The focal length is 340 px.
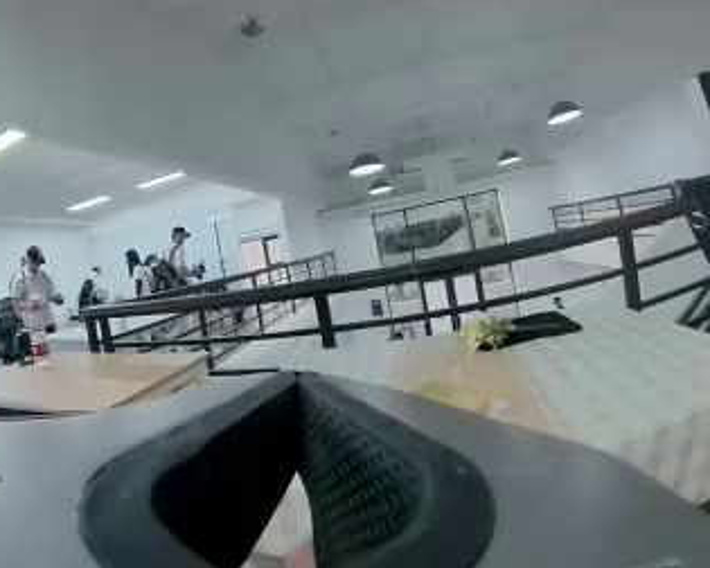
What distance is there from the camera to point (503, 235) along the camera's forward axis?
6.152m

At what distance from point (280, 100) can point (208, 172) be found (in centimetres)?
190.1

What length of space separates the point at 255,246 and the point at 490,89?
4.906 metres

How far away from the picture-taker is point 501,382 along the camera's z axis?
84.4cm

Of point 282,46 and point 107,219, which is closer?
point 282,46

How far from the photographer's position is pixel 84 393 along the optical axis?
111.9 centimetres

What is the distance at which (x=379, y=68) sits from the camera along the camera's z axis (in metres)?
4.115

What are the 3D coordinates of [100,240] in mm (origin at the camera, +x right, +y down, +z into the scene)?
(-4756, -633, 5312)

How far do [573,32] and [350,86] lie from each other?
347.1 cm

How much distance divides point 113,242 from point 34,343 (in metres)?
4.834

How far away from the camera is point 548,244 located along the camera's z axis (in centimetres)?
141.5

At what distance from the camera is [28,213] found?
4387mm

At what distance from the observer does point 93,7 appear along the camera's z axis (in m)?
1.524

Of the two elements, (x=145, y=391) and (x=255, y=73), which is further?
(x=255, y=73)

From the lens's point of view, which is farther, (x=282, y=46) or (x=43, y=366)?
(x=282, y=46)

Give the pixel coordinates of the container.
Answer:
[458,404]

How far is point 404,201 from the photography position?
6.222 meters

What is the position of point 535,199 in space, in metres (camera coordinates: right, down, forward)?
(3.456, -1.466, 6.089)
